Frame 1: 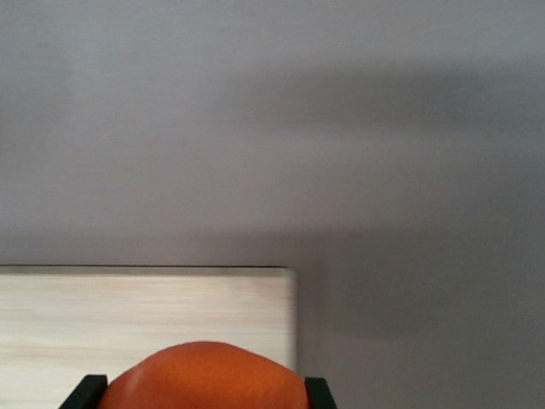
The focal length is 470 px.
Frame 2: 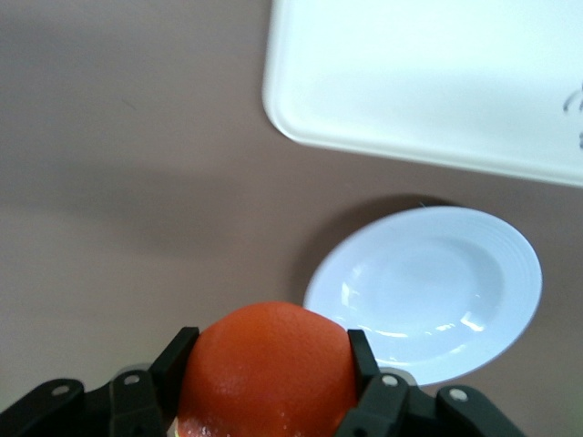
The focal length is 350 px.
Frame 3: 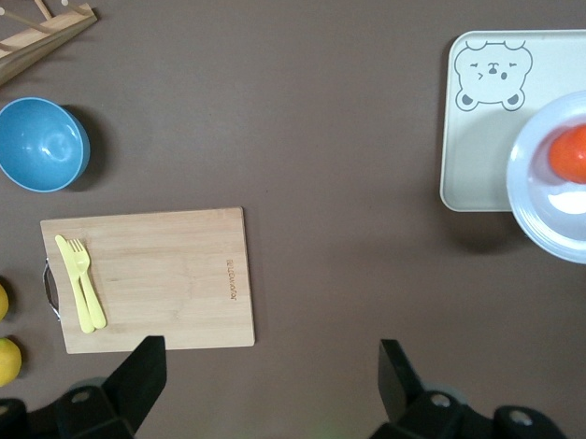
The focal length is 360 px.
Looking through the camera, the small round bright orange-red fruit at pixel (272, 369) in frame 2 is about 111 millimetres away.
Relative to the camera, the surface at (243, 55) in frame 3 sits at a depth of 548 millimetres.
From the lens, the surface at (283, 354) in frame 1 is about 314 millimetres away.
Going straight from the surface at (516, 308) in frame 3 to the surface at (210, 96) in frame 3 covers 612 millimetres.
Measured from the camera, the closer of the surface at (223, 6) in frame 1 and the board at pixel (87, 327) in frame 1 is the surface at (223, 6) in frame 1.
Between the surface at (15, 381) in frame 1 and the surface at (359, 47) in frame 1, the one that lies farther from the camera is the surface at (15, 381) in frame 1.
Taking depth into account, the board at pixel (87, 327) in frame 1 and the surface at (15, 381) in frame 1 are 79 millimetres apart.
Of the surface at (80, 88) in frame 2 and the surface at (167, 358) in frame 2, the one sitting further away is the surface at (80, 88) in frame 2.
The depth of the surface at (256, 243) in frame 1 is 305 millimetres.
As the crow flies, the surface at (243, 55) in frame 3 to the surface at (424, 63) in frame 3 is 274 millimetres.
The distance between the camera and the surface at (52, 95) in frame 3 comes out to 565 millimetres.
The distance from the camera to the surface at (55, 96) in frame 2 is 267 millimetres.
